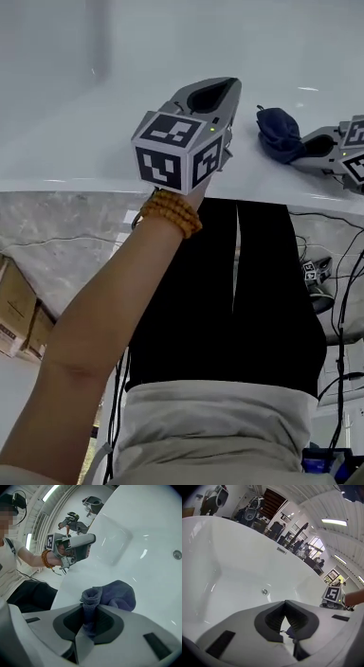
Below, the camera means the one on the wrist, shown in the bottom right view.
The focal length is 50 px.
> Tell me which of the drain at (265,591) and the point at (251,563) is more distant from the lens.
the drain at (265,591)
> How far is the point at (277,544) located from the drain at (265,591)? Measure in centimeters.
49.5 centimeters
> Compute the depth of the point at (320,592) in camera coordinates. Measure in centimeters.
53.2 centimeters
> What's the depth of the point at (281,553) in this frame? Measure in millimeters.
474 millimeters
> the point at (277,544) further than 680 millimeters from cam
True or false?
false
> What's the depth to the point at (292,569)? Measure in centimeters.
59.4 centimeters
